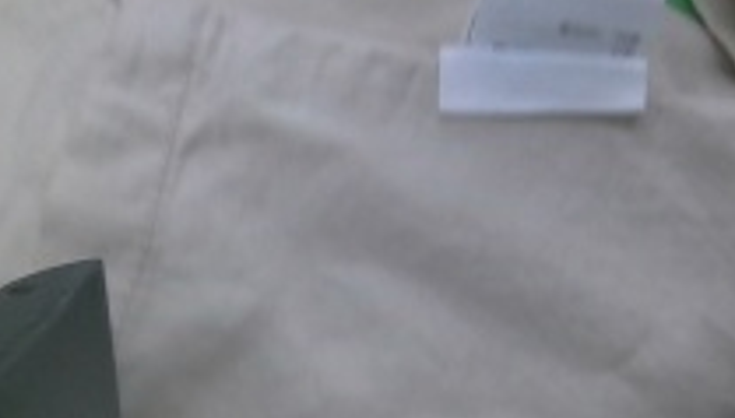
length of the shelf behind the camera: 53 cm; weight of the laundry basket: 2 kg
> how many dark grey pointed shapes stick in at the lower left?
there is one.
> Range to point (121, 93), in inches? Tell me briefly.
The depth is 5.1 inches.
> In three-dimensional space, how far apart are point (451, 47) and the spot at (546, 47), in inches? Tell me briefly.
0.6 inches or so.
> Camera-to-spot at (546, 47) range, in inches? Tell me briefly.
Looks like 4.8 inches.
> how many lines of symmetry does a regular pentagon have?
a regular pentagon has five lines of symmetry.
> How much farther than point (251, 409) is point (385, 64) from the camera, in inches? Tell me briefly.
1.1 inches behind.
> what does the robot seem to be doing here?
it seems to be handling or folding a piece of beige fabric.
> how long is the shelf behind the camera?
53 cm
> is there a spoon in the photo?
no, there isn't.
